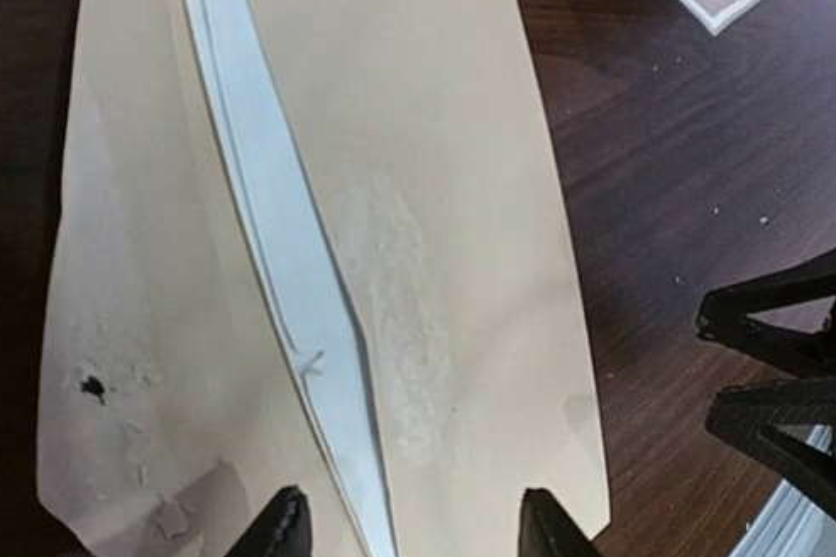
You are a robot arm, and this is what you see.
the envelope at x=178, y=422 offset left or right of the gripper = left 2.1 inches
forward reach from the fingertips to the envelope = 0.9 inches
